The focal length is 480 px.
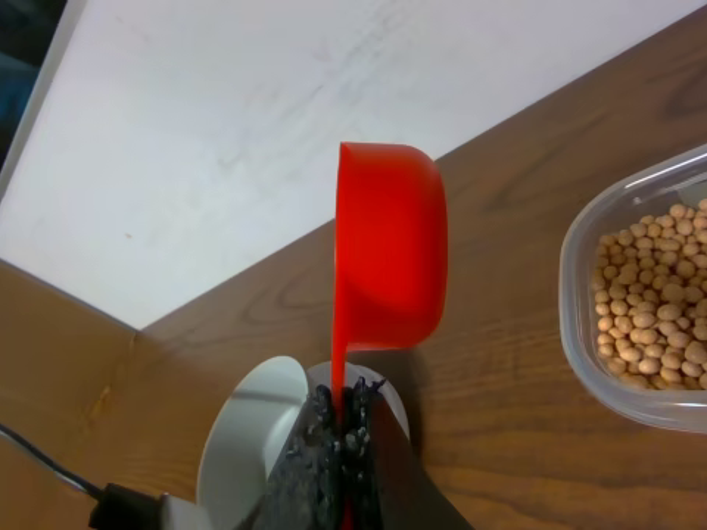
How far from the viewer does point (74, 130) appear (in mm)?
589

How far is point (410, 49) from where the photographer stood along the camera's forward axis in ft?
1.385

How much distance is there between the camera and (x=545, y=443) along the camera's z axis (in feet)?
0.866

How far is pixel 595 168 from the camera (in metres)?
0.348

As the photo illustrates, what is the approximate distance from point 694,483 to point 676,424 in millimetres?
68

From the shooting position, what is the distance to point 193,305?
858 mm

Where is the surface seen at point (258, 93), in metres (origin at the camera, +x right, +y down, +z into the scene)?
(-0.099, -0.177, 0.488)

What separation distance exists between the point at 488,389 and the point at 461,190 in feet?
0.676

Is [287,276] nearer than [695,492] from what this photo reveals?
No

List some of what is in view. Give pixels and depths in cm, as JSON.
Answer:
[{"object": "red scoop", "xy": [391, 242], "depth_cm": 9.3}, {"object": "tub", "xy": [585, 346], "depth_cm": 20.4}]

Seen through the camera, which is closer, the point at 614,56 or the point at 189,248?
the point at 614,56

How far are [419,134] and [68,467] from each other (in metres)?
0.884

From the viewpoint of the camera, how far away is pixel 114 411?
868 mm

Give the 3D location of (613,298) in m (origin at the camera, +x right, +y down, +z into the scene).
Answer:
(0.114, 0.015, 0.214)

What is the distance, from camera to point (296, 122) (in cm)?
51.0

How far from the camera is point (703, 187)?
0.215 metres

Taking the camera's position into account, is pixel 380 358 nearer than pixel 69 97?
Yes

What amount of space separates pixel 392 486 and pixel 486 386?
26.5 centimetres
